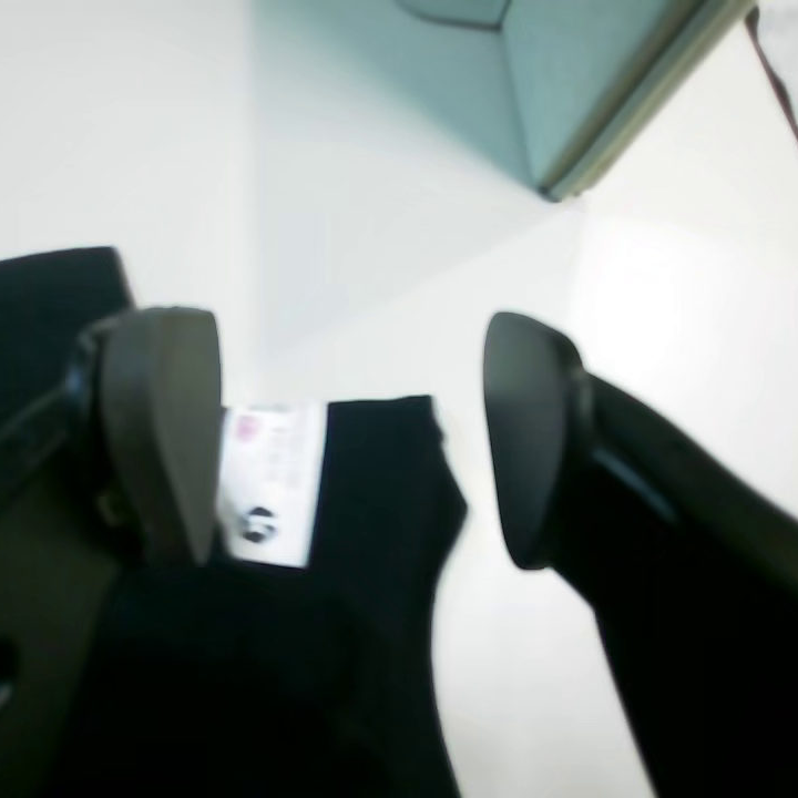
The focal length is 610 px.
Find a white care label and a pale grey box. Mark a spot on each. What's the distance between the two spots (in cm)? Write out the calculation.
White care label: pixel (272, 486), depth ≈ 20.3 cm
Pale grey box: pixel (560, 78), depth ≈ 25.8 cm
Difference across the image ≈ 20.2 cm
Depth difference = 25.8 − 20.3 = 5.5 cm
Total distance = √(difference across the image² + depth difference²) = √(20.2² + 5.5²) = 20.9 cm
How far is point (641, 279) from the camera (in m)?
0.273
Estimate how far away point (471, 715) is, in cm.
19.4
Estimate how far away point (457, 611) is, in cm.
20.5
